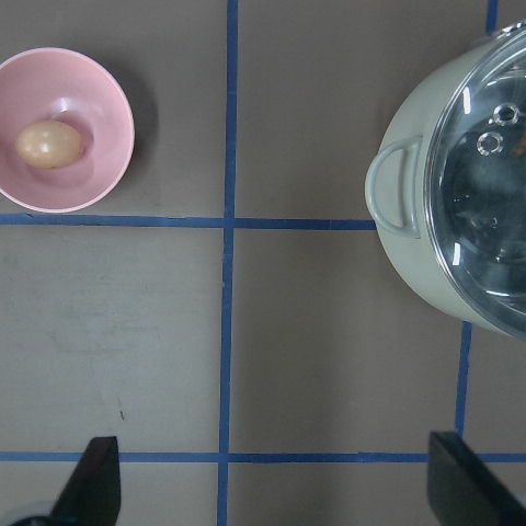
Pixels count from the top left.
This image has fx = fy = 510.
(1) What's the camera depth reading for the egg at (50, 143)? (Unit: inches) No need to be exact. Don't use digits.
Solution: seventeen inches
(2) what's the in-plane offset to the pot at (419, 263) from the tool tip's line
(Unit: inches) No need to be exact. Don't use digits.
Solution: right five inches, up one inch
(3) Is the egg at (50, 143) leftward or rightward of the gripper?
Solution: left
